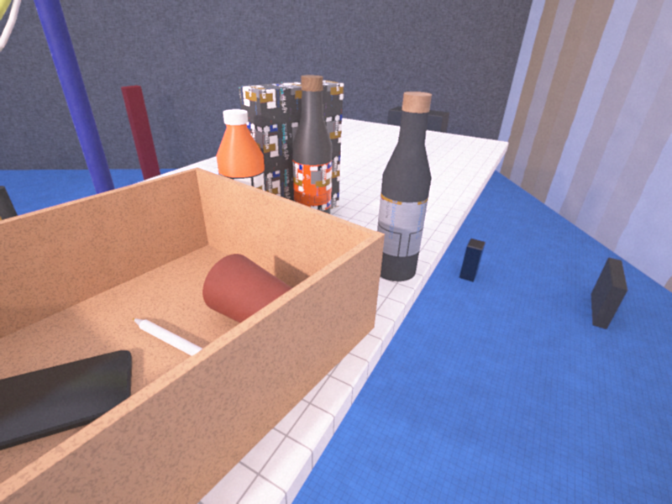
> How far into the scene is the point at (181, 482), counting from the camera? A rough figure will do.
240 mm
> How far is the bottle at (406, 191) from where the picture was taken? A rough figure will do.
435 mm
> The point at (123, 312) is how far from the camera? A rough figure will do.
425 mm
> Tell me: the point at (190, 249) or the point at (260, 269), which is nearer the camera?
The point at (260, 269)
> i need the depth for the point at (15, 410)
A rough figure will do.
307 mm
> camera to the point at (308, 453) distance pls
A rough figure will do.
296 mm
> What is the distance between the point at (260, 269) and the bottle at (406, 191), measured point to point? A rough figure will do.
189 mm
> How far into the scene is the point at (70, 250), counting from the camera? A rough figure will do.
411 mm
